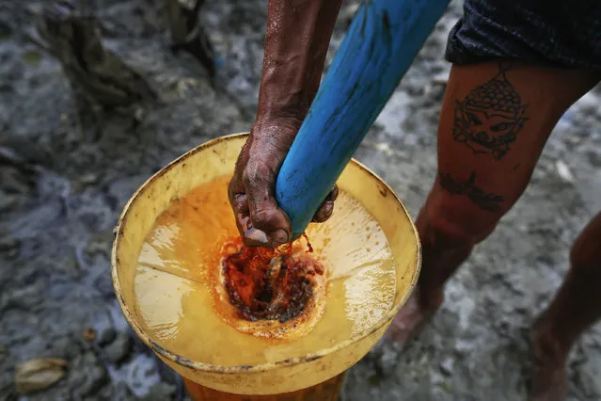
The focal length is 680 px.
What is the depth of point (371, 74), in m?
0.578
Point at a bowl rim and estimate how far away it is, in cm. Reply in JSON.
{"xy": [258, 366], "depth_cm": 64.1}
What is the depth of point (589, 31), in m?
0.736
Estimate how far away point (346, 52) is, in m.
0.587
